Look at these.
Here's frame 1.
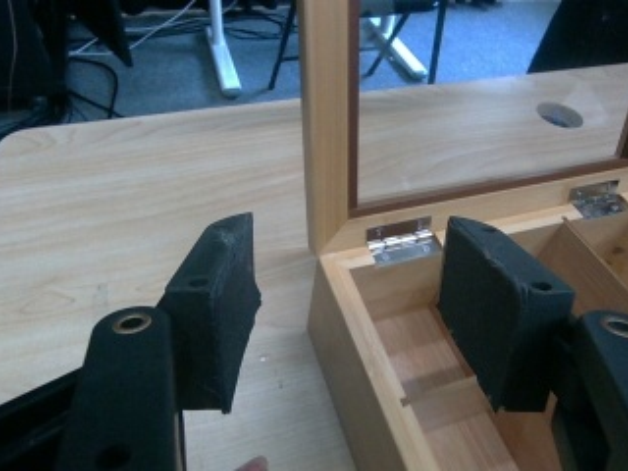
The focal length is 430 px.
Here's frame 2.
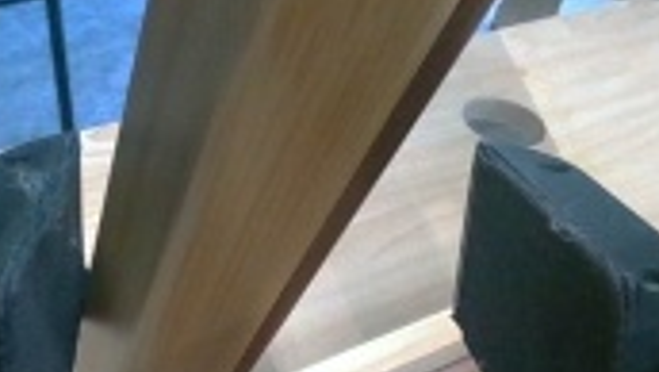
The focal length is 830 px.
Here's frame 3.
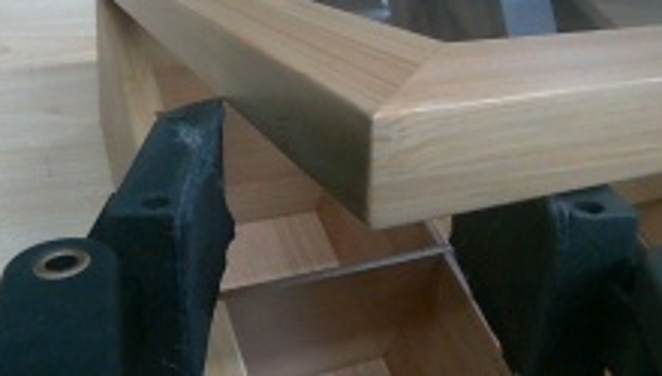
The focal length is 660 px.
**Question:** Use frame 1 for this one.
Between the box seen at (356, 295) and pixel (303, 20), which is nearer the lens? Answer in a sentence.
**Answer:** Pixel (303, 20) is in front.

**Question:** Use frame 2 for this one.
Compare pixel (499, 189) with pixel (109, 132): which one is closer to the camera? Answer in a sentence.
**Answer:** I'd say pixel (499, 189).

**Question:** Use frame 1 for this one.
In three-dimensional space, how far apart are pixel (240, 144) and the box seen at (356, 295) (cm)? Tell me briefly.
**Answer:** Close to 23.1 cm.

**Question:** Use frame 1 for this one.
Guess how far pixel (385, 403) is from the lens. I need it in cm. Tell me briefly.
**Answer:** 17.0 cm or so.

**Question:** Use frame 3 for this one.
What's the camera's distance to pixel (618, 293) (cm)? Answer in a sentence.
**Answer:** The depth is 7.8 cm.

